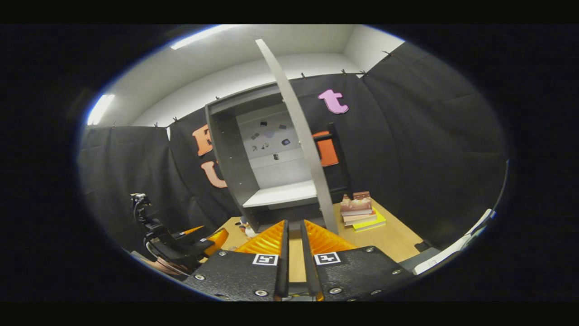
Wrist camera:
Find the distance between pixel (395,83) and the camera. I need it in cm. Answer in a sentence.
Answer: Along the camera's viewing axis, pixel (395,83) is 65.3cm out.
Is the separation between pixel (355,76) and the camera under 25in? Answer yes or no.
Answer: no
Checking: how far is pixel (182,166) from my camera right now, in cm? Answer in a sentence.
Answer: Pixel (182,166) sits 102.5cm from the camera.
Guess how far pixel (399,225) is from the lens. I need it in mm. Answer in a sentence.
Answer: Pixel (399,225) has a depth from the camera of 527mm.
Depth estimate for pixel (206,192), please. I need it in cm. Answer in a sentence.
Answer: From the lens, pixel (206,192) is about 108.3cm away.
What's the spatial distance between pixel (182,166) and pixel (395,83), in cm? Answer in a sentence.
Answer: Between pixel (182,166) and pixel (395,83), the distance is 191.0cm.
